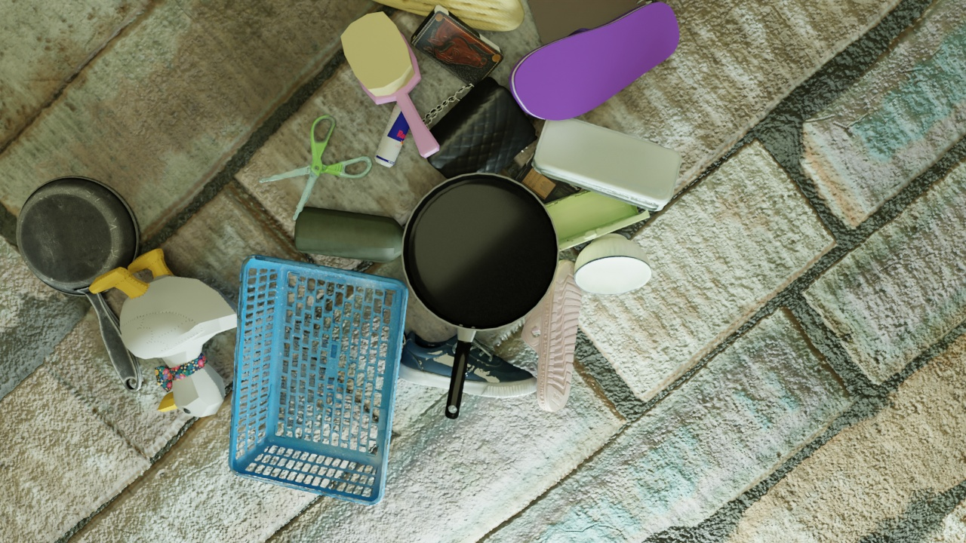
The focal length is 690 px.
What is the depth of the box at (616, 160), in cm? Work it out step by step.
Edge pixels: (538, 139), (675, 185)
Physical span across the view ≈ 20.9 cm
Apparent span = √((675 − 538)² + (185 − 139)²) = 145 px
Distance from the camera = focal length × physical span / apparent span = 690 × 20.9 / 145 = 99.5 cm
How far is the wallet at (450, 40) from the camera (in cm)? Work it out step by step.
Edge pixels: (421, 23), (491, 72)
Physical span across the view ≈ 12.4 cm
Apparent span = √((491 − 421)² + (72 − 23)²) = 85 px
Distance from the camera = focal length × physical span / apparent span = 690 × 12.4 / 85 = 100.7 cm
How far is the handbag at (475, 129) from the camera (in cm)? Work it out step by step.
Edge pixels: (431, 130), (536, 130)
Physical span across the view ≈ 15.9 cm
Apparent span = 536 − 431 = 105 px
Distance from the camera = focal length × physical span / apparent span = 690 × 15.9 / 105 = 104.5 cm
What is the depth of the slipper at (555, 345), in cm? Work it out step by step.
Edge pixels: (564, 259), (545, 410)
Physical span across the view ≈ 24.1 cm
Apparent span = √((564 − 545)² + (410 − 259)²) = 152 px
Distance from the camera = focal length × physical span / apparent span = 690 × 24.1 / 152 = 109.4 cm
